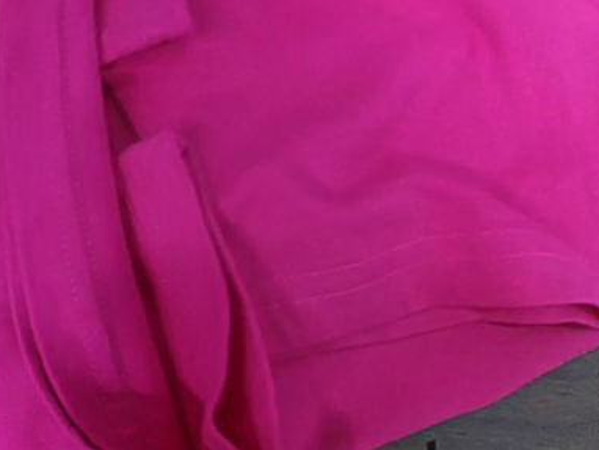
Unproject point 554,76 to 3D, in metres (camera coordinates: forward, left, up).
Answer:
(0.170, -0.091, 0.052)

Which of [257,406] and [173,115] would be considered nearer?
[257,406]

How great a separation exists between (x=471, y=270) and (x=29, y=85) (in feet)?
0.443

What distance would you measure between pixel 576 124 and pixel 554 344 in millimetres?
78

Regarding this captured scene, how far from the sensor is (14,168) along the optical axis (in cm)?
12.7

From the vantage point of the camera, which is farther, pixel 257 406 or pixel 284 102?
pixel 284 102

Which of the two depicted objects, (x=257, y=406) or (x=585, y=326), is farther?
(x=585, y=326)

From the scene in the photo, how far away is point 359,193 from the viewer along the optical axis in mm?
145

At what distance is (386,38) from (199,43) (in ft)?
0.196

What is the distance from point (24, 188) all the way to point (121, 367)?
5.3 centimetres

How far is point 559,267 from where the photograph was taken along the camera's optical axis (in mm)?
139

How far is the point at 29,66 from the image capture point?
132mm

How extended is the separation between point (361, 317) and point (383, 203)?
0.108ft

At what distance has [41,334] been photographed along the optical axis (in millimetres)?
122

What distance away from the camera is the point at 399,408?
152 mm

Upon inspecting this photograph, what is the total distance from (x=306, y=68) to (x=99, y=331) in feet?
0.322

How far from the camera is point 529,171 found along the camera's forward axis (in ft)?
0.547

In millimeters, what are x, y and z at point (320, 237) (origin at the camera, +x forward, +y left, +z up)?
(143, -6, -3)

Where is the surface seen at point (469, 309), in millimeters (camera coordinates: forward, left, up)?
(153, -51, -26)

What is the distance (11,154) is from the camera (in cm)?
12.7

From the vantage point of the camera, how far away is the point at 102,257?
133 mm
